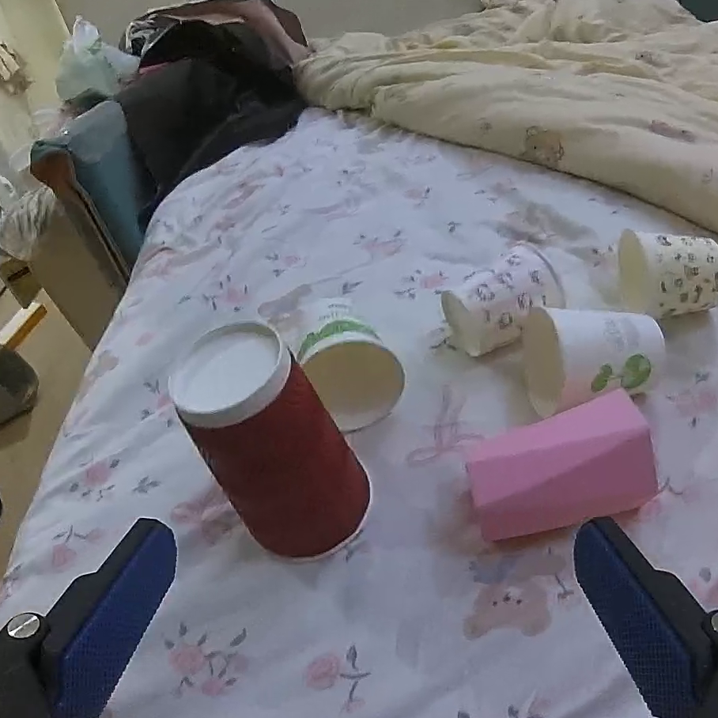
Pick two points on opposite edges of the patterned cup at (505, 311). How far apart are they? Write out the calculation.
Actual size ~ 5.3 cm
Edges: (480, 270), (520, 334)
Apparent size = sqrt((520 - 480)**2 + (334 - 270)**2) = 75 px
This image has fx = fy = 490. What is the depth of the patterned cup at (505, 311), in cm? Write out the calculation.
Depth = focal length * actual size / apparent size = 490 * 5.3 / 75 = 34.6 cm
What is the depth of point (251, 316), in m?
0.45
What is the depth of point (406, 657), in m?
0.22
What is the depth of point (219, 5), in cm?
99.4
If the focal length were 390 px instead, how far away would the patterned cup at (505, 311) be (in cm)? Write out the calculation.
Depth = focal length * actual size / apparent size = 390 * 5.3 / 75 = 27.6 cm
